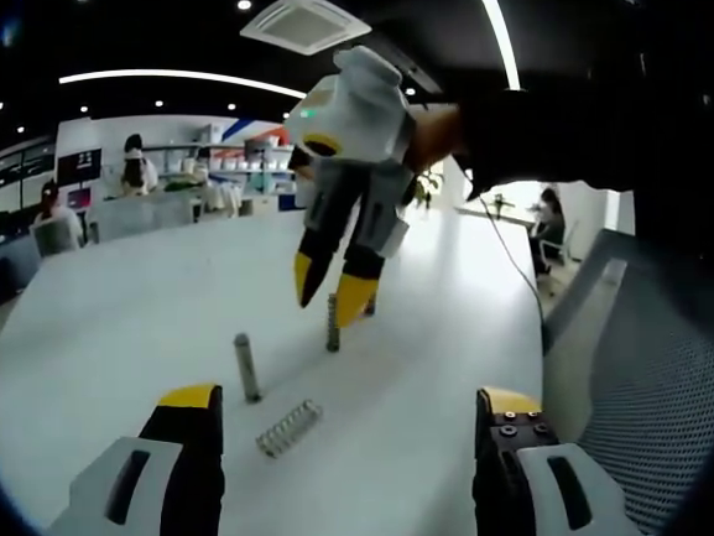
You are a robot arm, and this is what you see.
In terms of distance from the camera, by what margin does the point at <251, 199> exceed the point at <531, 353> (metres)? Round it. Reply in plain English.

The offset in depth of the point at <251, 199> relative to the point at <531, 353> is 2.58 metres.

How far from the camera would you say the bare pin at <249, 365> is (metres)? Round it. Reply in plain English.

From where the picture was taken, the bare pin at <249, 365> is about 0.16 metres away.

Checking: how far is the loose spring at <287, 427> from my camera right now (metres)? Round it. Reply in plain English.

The loose spring at <287, 427> lies at roughly 0.15 metres from the camera.

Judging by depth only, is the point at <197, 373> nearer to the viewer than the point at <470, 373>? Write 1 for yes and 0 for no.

1

